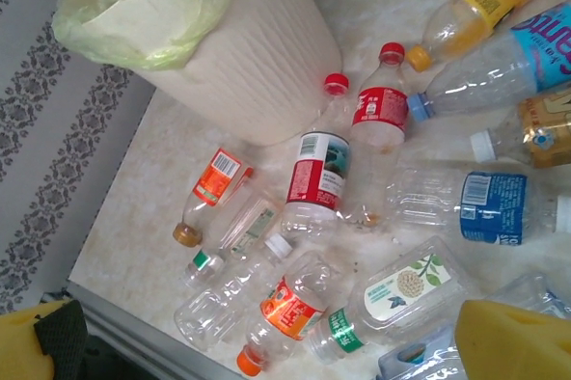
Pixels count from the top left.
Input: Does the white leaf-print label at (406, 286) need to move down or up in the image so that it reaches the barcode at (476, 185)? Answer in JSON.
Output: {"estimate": "up"}
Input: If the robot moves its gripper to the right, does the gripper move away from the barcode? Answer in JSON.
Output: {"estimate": false}
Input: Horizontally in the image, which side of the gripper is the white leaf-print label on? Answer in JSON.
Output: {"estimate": "right"}
